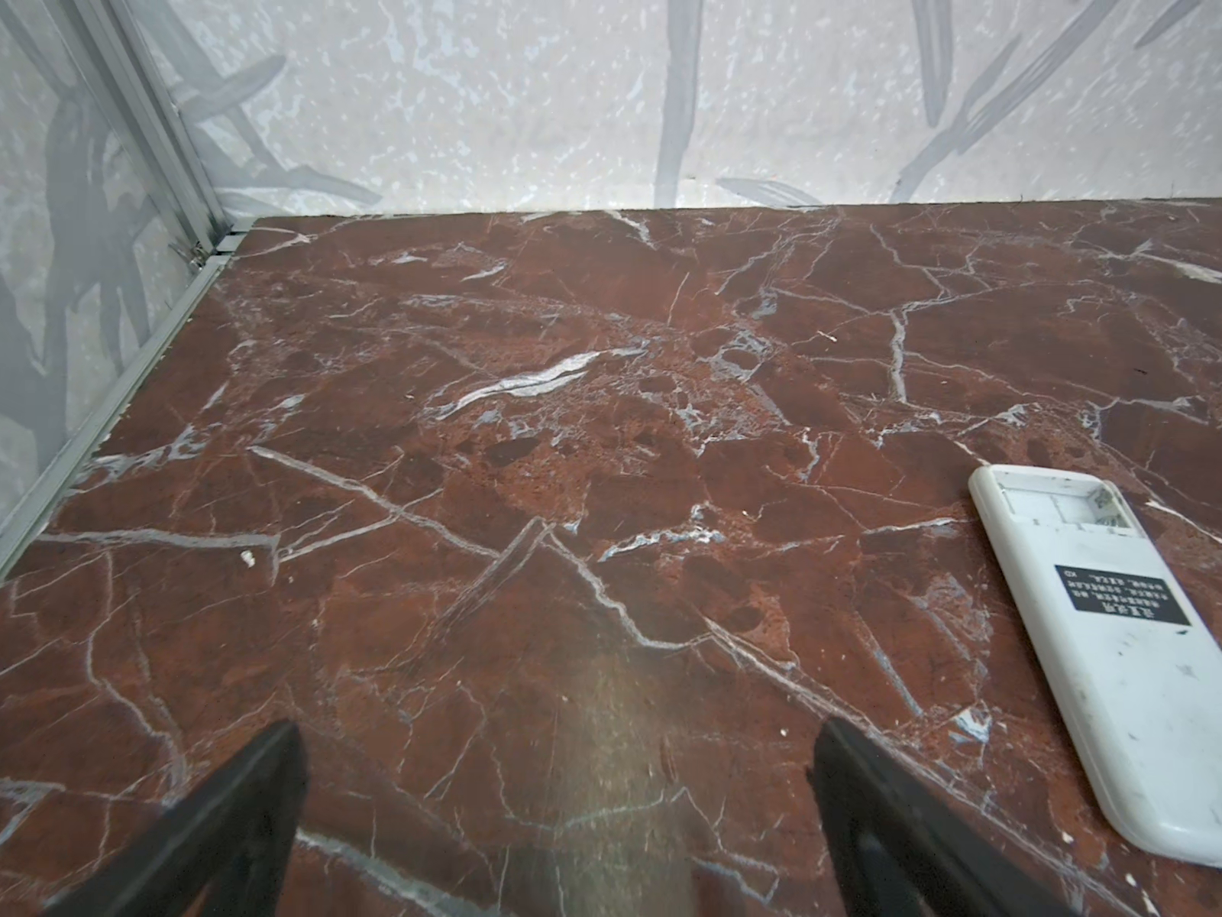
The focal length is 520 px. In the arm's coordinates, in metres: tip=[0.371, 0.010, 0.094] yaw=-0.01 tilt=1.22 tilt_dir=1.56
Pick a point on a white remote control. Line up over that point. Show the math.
White remote control: at (1160, 756)
Where the gripper would land: (556, 842)
Error right in the picture ≈ 0.183 m
Error up in the picture ≈ 0.016 m
Picture right, in the arm's axes = (cos(yaw), sin(yaw)) = (cos(-0.01), sin(-0.01)) = (1.000, -0.010)
Picture up, in the arm's axes = (-sin(yaw), cos(yaw)) = (0.010, 1.000)
Move = error right × picture right + error up × picture up = 0.183 × (1.000, -0.010) + 0.016 × (0.010, 1.000) = (0.183, 0.014) m
Target = tip + move = (0.371, 0.010) + (0.183, 0.014) = (0.554, 0.024) m
Distance to move = √(0.183² + 0.014²) = 0.184 m
Already lined up (within 0.02 m)? 0.184 ≥ 0.02, so no
